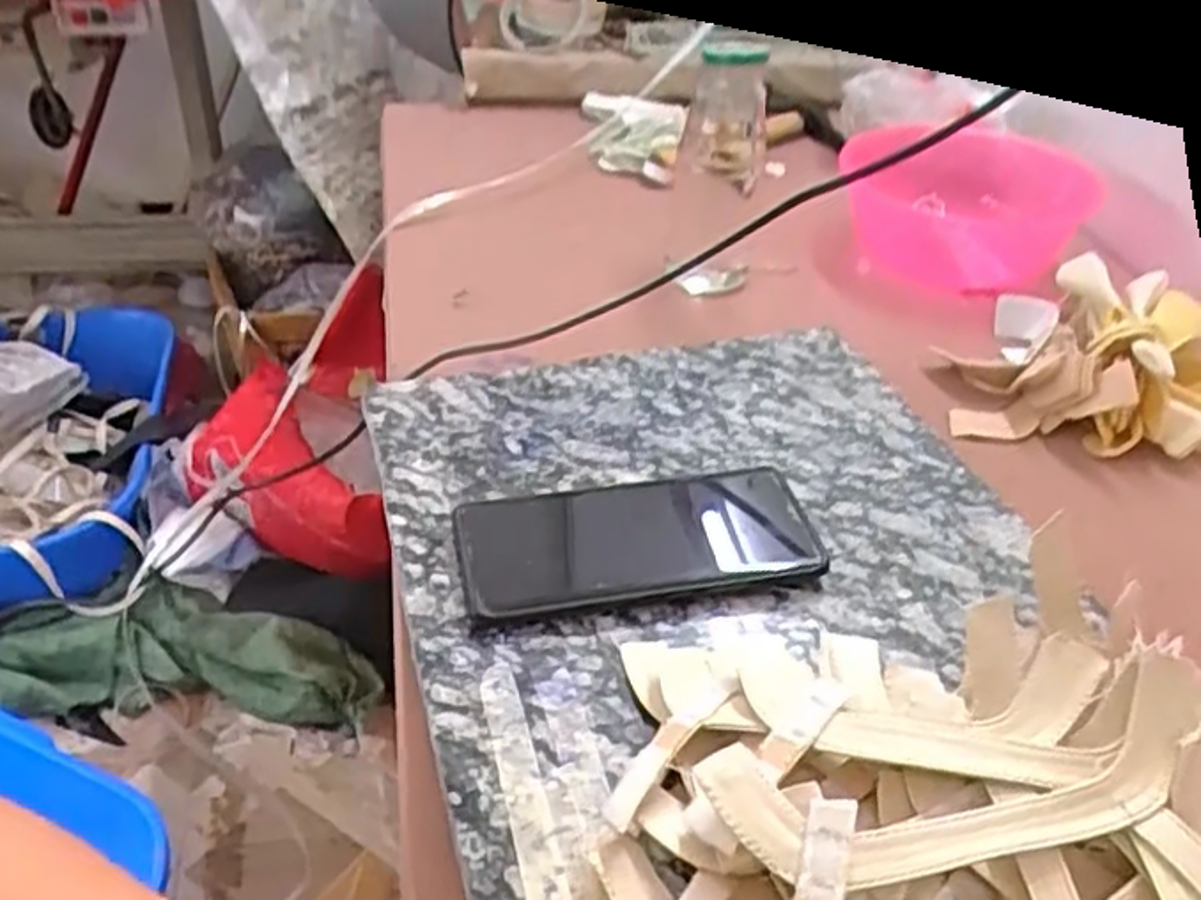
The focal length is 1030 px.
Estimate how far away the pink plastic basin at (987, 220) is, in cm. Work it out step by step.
Edge pixels: (847, 196), (1104, 196)
Real size across the view ≈ 20.7 cm
Size in the image = 1104 − 847 = 257 px
Depth = focal length × real size ÷ size in the image = 1030 × 20.7 ÷ 257 = 83.0 cm
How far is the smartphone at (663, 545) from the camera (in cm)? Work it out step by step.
Edge pixels: (460, 569), (809, 519)
Real size across the view ≈ 16.2 cm
Size in the image = √((809 − 460)² + (569 − 519)²) = 353 px
Depth = focal length × real size ÷ size in the image = 1030 × 16.2 ÷ 353 = 47.3 cm
